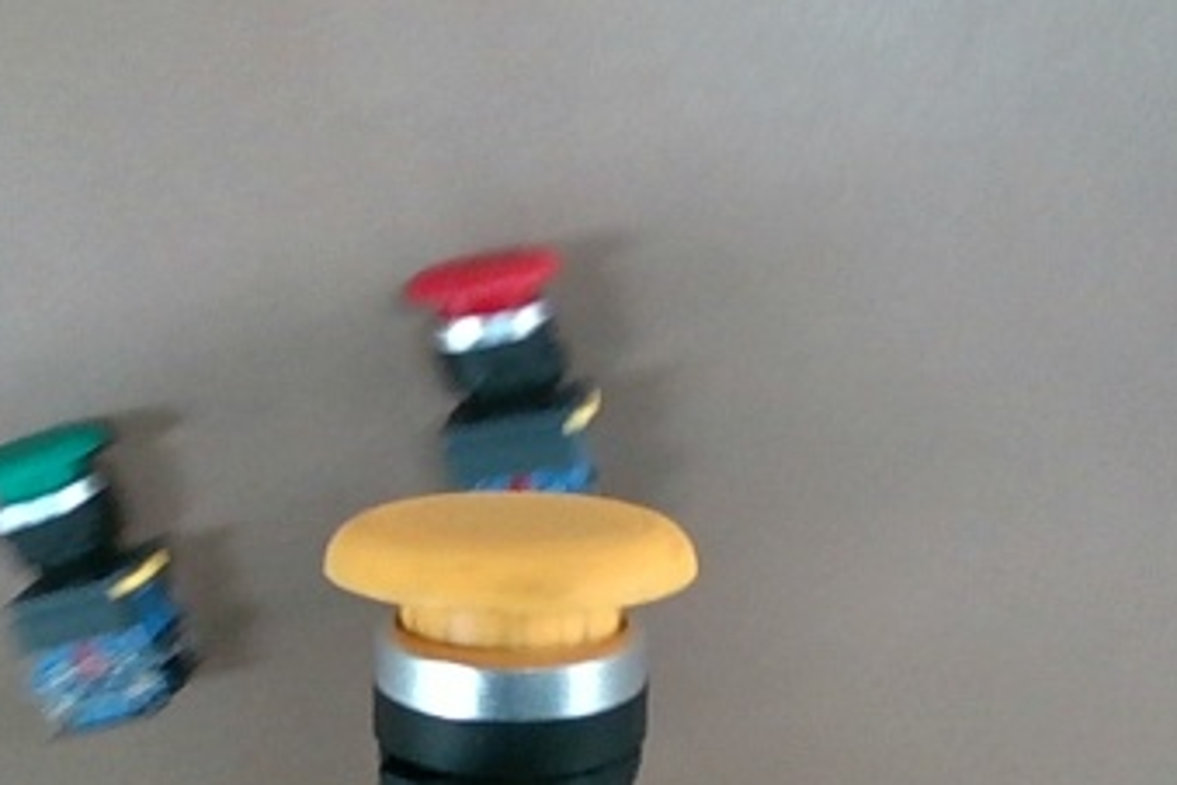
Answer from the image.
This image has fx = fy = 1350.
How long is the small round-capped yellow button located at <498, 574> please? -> 3.8 centimeters.
